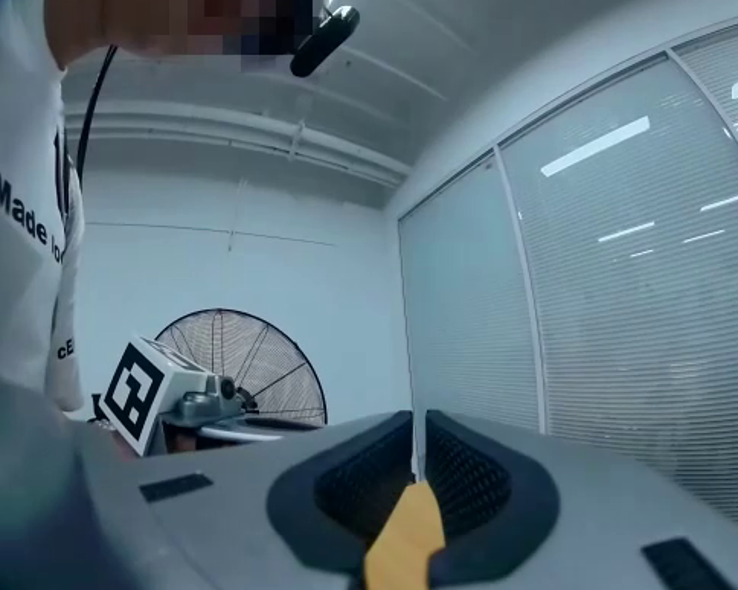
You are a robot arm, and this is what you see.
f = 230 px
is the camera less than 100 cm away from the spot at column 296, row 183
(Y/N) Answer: N
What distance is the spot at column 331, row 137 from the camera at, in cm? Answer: roughly 163.7 cm
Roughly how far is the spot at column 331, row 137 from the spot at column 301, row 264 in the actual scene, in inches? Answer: roughly 41.1 in
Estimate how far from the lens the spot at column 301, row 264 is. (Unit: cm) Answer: roughly 194.5 cm
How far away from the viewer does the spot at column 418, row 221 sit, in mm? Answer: roughly 1870 mm
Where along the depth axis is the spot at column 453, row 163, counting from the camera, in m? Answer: roughly 1.470 m
